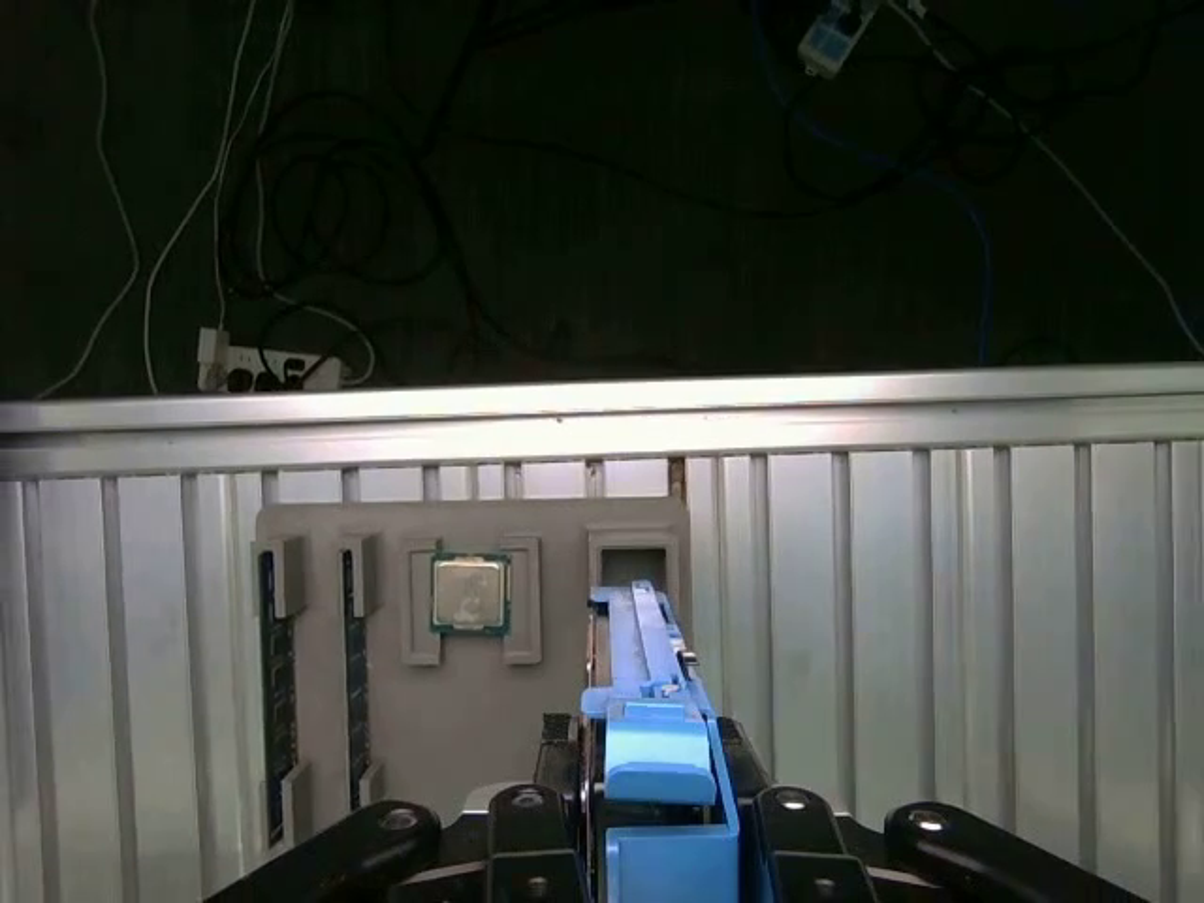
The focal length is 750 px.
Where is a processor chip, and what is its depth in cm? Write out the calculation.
Position in the image: (471, 584)
Opposite edges: (469, 630), (472, 555)
Span in the image = √((472 − 469)² + (630 − 555)²) = 75 px
Real span ≈ 3.5 cm
Depth = focal length × real span ÷ span in the image = 750 × 3.5 ÷ 75 = 35.0 cm
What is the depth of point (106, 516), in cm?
36.5
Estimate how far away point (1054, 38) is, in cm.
118.9
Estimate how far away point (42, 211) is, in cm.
121.2
